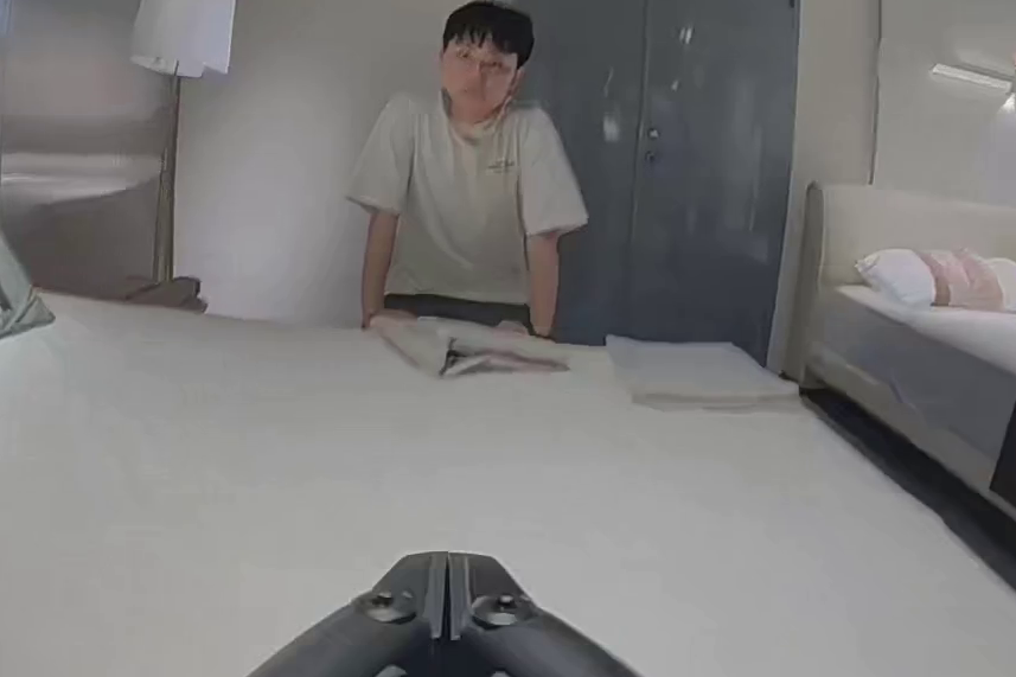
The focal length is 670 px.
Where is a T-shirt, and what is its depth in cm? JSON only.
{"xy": [471, 192], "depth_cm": 154.3}
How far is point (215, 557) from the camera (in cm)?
53.3
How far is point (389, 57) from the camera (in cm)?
277.5
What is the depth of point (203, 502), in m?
0.628
